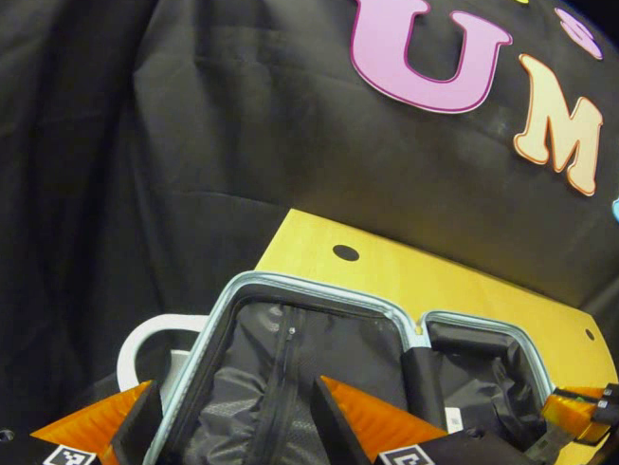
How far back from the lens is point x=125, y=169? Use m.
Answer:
0.560 m
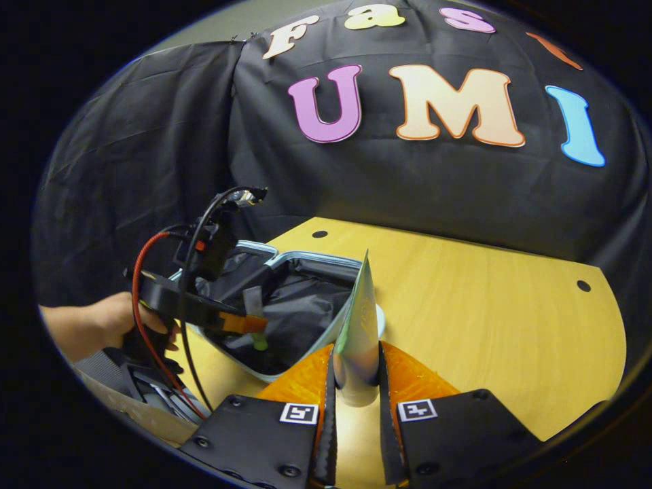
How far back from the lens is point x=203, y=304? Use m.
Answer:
0.216 m
